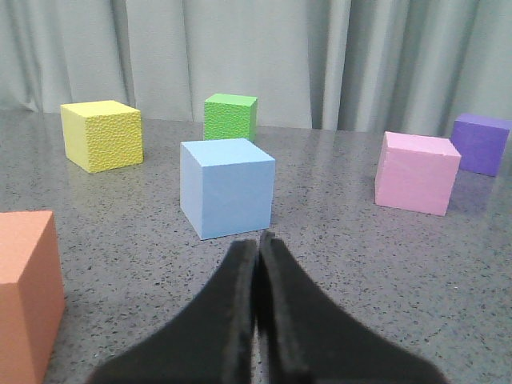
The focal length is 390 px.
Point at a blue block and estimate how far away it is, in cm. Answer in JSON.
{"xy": [227, 186], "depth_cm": 29.3}
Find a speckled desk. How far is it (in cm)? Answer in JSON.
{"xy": [337, 256], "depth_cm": 29.3}
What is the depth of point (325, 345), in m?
0.07
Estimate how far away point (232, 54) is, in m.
0.61
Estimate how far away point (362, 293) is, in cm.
25.4
